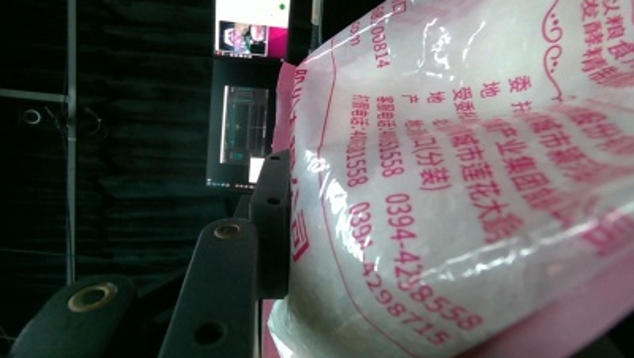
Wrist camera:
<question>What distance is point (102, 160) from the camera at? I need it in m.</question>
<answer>2.201 meters.</answer>
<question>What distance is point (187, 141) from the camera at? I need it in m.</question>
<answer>2.210 meters.</answer>
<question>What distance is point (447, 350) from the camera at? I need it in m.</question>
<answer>0.068 meters.</answer>
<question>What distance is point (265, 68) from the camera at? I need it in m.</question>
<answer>1.804 meters.</answer>
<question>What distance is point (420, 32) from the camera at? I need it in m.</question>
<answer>0.154 meters.</answer>
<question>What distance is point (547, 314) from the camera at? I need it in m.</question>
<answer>0.064 meters.</answer>
